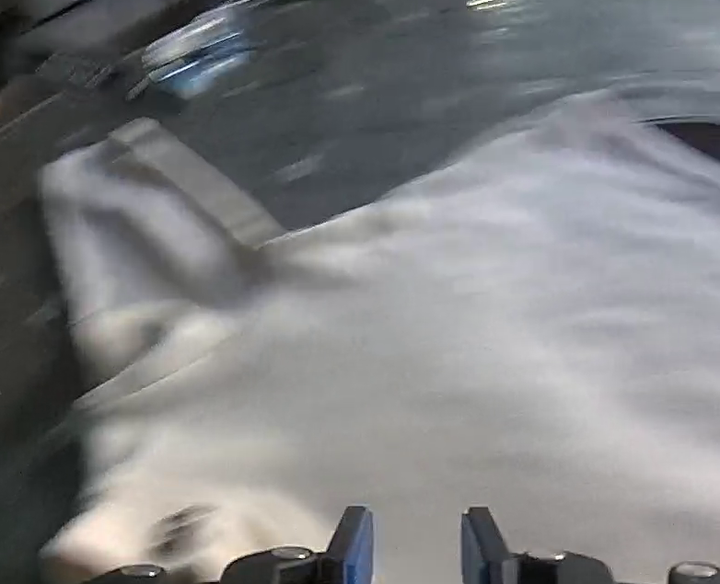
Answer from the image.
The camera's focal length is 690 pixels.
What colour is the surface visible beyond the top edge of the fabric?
Dark grey.
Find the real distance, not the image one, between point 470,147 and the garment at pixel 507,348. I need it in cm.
Approx. 16.0 cm.
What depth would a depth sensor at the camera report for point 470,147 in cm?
Approx. 37.3 cm.
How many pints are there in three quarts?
Six pints.
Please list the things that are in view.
A pale garment, a dark grey surface, two gripper fingers, and a blurry blue and white object.
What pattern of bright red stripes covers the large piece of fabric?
None; the fabric is plain, without red stripes.
